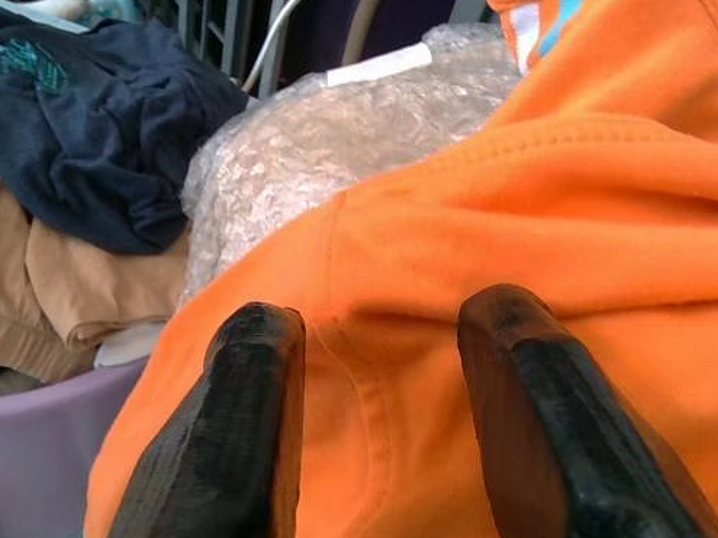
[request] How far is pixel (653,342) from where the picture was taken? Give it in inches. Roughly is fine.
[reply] 4in.
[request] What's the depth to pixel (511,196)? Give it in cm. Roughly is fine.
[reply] 11cm.
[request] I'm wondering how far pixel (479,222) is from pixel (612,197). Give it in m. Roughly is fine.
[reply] 0.03m.
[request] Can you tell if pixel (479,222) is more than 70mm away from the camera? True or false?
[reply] True.
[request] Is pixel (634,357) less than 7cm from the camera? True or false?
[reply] False.
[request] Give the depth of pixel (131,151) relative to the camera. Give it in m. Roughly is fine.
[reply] 0.37m.
